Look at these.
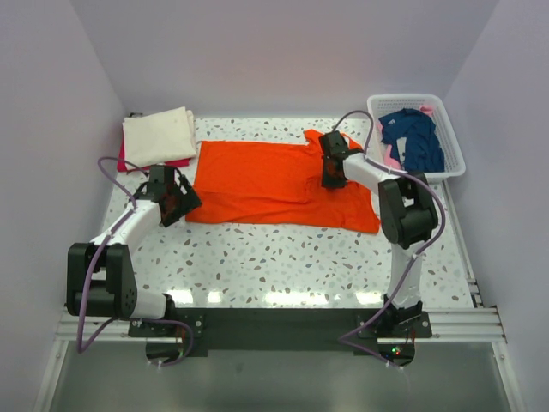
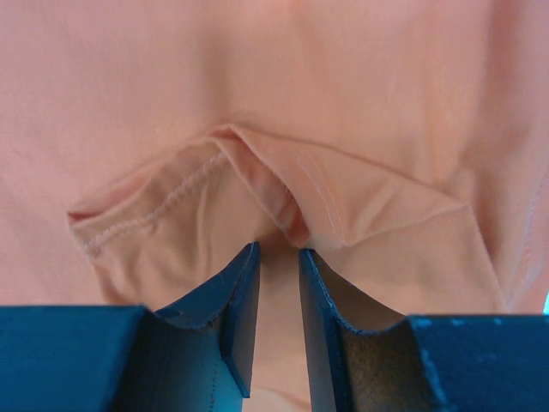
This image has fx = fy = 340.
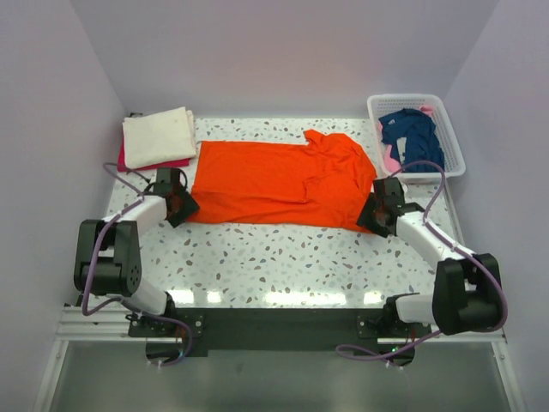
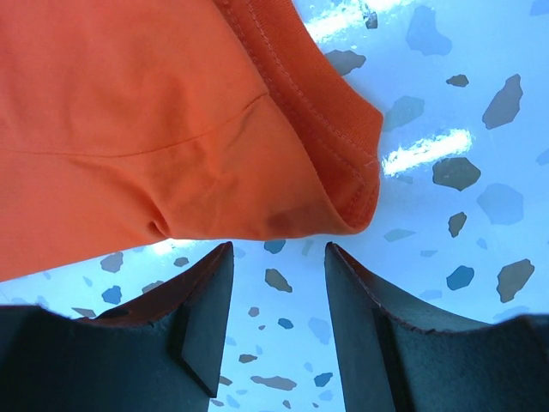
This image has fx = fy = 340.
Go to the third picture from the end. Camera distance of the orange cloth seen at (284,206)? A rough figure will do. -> approx. 0.14 m
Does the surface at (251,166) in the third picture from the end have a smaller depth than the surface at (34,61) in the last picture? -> yep
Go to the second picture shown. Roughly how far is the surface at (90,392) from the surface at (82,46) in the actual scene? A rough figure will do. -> approx. 0.14 m
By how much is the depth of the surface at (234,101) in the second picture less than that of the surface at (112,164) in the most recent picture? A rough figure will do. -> 0.03 m
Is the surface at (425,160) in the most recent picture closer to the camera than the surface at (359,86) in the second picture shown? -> nope
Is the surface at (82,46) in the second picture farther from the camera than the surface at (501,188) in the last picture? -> nope
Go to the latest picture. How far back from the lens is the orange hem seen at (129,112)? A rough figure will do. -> approx. 0.16 m
